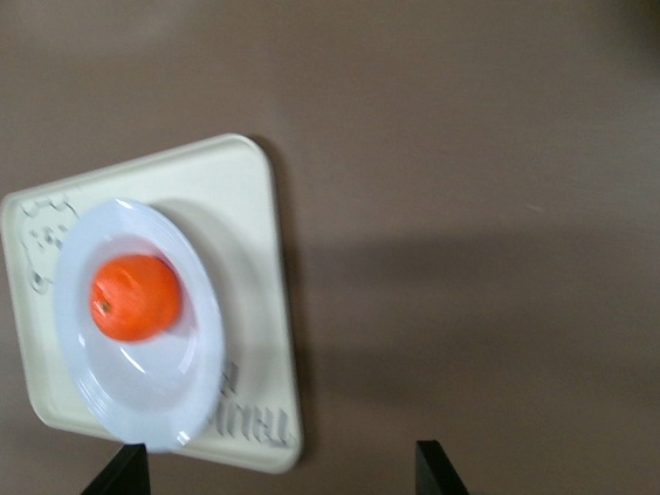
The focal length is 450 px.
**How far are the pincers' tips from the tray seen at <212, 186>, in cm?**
26.3 centimetres

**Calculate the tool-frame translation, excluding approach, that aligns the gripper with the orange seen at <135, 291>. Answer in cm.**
13.0 centimetres left; 2.9 centimetres up

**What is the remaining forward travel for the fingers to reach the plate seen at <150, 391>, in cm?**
27.5 centimetres

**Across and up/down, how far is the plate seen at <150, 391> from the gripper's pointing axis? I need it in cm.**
14.7 centimetres left; 8.0 centimetres down

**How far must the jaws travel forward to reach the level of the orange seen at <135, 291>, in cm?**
20.4 centimetres

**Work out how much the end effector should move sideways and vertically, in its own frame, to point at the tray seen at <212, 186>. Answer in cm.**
7.0 centimetres left; 11.4 centimetres up

